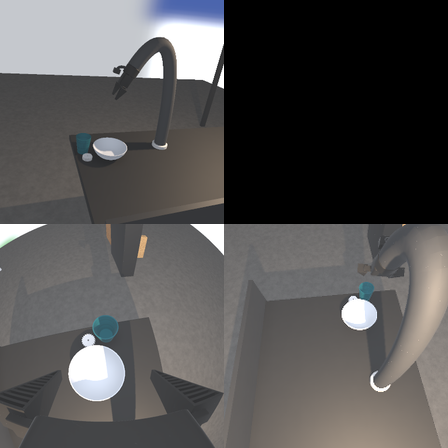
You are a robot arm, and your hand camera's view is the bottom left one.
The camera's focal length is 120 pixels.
Along the gripper's axis, how far is the gear ahead of the jaws in cm? roughly 32.1 cm
How far left/right must the TCP travel to sit in line with the gear in cm? 5.6 cm left
